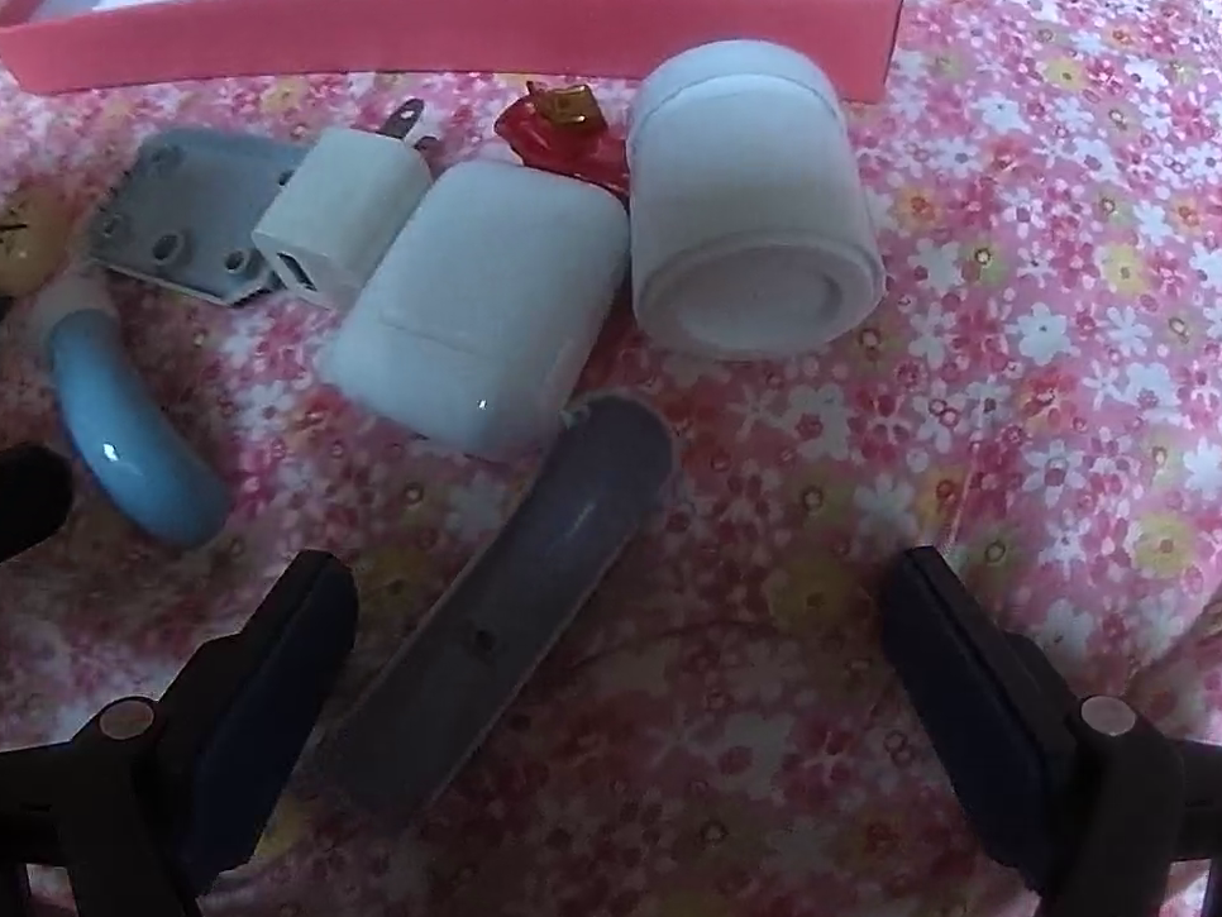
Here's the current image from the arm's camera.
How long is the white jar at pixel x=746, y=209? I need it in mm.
56 millimeters.

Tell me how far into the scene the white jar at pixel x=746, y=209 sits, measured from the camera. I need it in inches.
4.5 inches.

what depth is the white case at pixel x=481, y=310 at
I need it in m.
0.132 meters.

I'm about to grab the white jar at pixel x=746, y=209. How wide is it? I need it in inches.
1.6 inches.

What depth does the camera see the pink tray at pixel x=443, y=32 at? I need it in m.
0.167 meters.

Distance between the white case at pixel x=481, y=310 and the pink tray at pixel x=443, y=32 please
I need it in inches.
3.1 inches.

